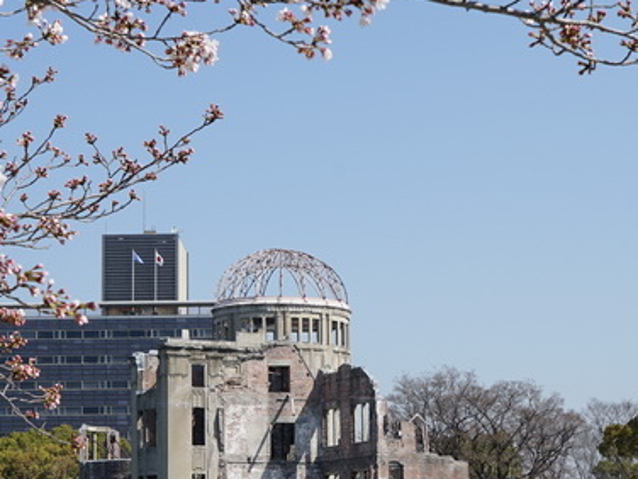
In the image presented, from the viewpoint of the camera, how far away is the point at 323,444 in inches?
2939

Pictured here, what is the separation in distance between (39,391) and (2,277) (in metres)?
2.16

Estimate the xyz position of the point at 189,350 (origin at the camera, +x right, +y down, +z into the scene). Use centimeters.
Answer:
(-721, 617, 7414)

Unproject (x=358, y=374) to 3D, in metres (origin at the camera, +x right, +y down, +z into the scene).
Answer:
(2.12, 7.18, 71.43)

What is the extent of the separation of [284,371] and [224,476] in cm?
703

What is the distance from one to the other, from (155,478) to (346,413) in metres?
11.5

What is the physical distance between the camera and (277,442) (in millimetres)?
75310

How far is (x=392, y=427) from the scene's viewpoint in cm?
7284

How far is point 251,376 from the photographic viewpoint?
75.2 metres

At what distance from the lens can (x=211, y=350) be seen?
7527 cm

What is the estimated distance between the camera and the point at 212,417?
7364 centimetres

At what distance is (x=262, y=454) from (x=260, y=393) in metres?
3.44

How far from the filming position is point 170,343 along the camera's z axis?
7367 centimetres

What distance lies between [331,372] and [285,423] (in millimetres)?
4040

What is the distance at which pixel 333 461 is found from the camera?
72.8 m

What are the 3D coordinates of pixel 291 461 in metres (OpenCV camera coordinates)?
(-1.57, 12.45, 74.97)

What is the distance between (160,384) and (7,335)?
6282 cm

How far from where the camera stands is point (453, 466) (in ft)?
231
